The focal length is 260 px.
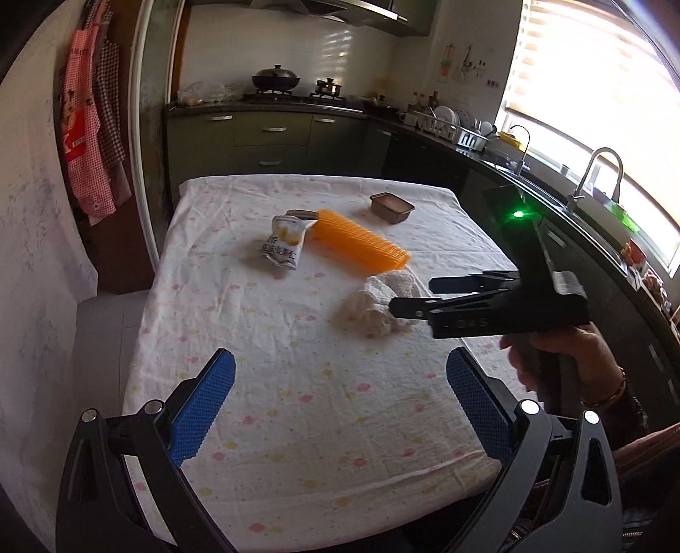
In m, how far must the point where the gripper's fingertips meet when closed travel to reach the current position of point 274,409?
0.094

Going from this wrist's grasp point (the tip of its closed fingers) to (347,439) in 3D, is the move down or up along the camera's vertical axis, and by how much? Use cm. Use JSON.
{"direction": "down", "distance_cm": 8.6}

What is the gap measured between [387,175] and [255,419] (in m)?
1.538

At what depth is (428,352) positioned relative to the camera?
0.249 meters

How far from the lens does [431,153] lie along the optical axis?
44.97 inches

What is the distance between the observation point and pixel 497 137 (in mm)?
1213

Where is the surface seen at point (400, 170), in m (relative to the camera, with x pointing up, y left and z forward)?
(0.621, -0.361, 1.360)

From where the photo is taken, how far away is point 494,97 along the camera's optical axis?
1.136 m

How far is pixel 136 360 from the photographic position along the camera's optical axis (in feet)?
0.563

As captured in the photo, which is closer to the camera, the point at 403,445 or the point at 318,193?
the point at 403,445

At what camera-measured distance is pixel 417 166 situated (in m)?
1.242

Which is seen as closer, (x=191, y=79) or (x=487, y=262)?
(x=487, y=262)

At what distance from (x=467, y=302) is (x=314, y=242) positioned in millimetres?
228

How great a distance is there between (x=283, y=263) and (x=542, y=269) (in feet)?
0.838

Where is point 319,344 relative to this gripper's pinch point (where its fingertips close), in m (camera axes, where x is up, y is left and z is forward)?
(-0.024, 0.016, 0.104)

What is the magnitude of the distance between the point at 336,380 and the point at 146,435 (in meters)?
0.174

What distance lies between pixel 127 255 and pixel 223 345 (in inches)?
41.59

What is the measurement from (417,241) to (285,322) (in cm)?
26.8

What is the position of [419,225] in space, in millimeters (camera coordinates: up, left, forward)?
(101, -153, 460)

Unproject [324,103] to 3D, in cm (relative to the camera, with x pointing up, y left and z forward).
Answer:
(118.5, 8.5, 146.9)

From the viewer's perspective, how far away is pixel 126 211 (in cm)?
75.4

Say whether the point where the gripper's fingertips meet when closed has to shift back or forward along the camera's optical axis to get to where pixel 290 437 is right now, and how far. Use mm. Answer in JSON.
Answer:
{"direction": "forward", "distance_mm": 36}

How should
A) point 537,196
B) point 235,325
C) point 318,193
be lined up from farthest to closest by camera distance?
1. point 537,196
2. point 318,193
3. point 235,325

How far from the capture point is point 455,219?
531 mm

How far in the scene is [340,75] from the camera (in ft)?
5.292

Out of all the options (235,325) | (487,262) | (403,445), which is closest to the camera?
(403,445)

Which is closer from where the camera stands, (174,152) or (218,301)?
(218,301)
